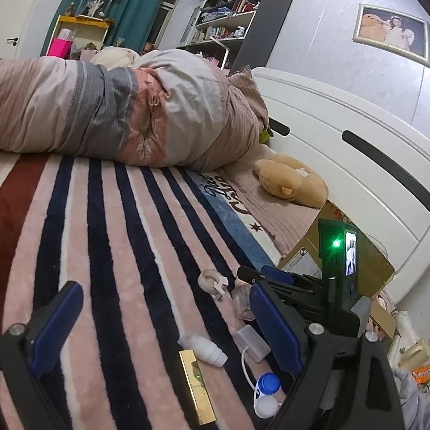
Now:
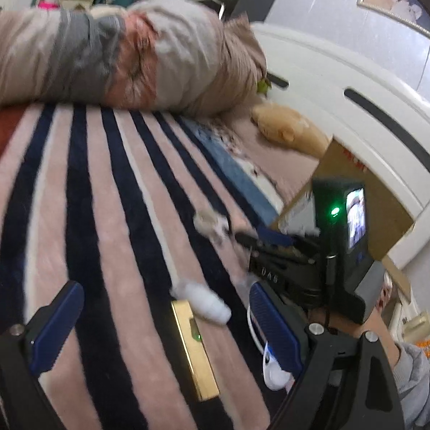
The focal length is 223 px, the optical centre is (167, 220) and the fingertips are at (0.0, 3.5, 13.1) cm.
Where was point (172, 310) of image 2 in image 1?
[180, 357]
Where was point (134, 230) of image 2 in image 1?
[148, 289]
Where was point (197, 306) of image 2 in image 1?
[200, 352]
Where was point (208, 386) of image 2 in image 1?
[207, 414]
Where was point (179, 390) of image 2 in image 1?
[184, 417]
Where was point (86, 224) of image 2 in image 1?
[109, 285]
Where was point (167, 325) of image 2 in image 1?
[175, 369]
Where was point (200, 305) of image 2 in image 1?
[202, 352]
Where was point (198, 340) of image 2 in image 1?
[200, 380]
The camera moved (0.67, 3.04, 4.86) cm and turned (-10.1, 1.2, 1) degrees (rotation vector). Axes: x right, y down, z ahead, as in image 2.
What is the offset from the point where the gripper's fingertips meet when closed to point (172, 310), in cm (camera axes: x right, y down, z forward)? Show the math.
In image 1: (180, 357)
Lens distortion: too large to triangulate
Depth by eye ~ 19.2 cm
Right of the camera ~ 0.5 cm
Down from the camera ~ 8.2 cm
From the fingertips = (right, down, depth) - fingertips = (0.5, 8.2, 19.2) - (0.0, 3.5, 13.1) = (0.5, 4.7, 6.1) cm
If I closed now, would that point be between the fingertips? no
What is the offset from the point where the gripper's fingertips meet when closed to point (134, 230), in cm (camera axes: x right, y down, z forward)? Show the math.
In image 1: (148, 289)
Lens distortion: too large to triangulate
Depth by eye ~ 24.4 cm
Right of the camera = (x - centre x) * depth / focal length = (134 - 167) * 24.4 / 223 = -3.6 cm
Down from the camera = (y - centre y) * depth / focal length = (230 - 220) * 24.4 / 223 = 1.1 cm
From the fingertips = (right, down, depth) - fingertips = (-3.6, 1.1, 24.4) - (0.0, 3.5, 13.1) = (-3.6, -2.4, 11.3) cm
If I closed now, would that point be between the fingertips? no
